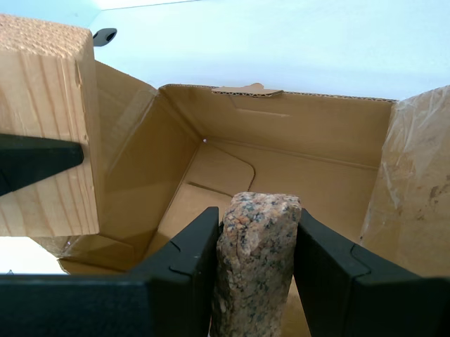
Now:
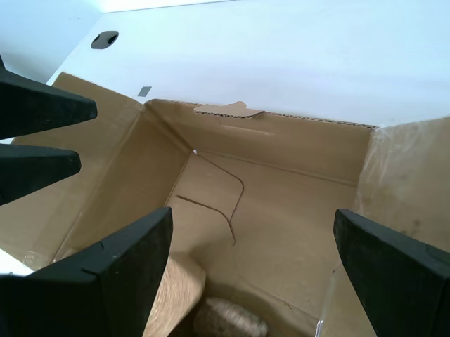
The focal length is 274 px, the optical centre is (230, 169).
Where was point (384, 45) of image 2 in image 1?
[389, 36]
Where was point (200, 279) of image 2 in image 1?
hidden
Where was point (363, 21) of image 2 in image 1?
[368, 13]
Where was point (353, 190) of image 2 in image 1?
[365, 172]
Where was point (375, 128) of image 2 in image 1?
[396, 101]
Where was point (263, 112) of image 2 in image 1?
[281, 91]
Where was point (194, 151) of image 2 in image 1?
[204, 140]
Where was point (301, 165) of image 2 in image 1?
[314, 148]
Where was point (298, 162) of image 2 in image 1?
[311, 145]
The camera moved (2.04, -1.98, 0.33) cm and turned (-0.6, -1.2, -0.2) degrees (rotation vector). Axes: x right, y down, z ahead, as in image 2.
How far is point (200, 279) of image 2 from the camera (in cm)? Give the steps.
In image 1: hidden, so can't triangulate
Depth ≈ 25.8 cm
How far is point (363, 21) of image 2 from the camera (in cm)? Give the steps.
In image 1: (368, 13)
Lens distortion: small
Without the rotation = (368, 13) rotated by (0.6, 1.2, 0.2) degrees = (377, 8)
Disparity in x = 377 - 363 = 14 px
Pixels from centre = 377 - 230 = 147 px
Depth = (focal length * move right - pixels from centre * move ahead) / disparity = (274 * 2.04 - 147 * 0.33) / 14 = (558.96 - 48.51) / 14 = 510.45 / 14 = 36.5 cm
